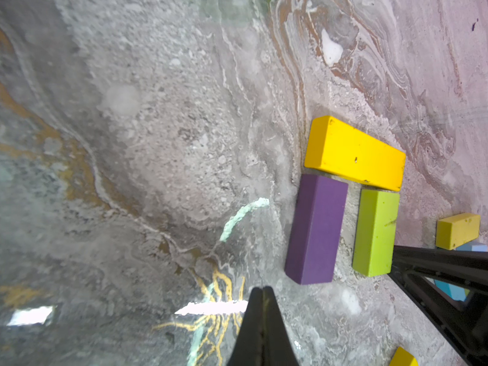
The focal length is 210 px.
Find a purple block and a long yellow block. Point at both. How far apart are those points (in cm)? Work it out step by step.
Purple block: at (314, 238), depth ≈ 12.1 cm
Long yellow block: at (345, 153), depth ≈ 12.8 cm
Gap across the image ≈ 5.2 cm
Depth gap = 12.8 − 12.1 = 0.7 cm
Straight-line distance = √(gap across the image² + depth gap²) = √(5.2² + 0.7²) = 5.2 cm
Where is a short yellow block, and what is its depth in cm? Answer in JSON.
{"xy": [458, 229], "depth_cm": 23.3}
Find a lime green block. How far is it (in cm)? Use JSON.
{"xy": [379, 203], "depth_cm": 15.1}
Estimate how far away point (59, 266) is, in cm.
7.6
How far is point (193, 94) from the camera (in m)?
0.10
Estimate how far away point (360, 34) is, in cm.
15.0
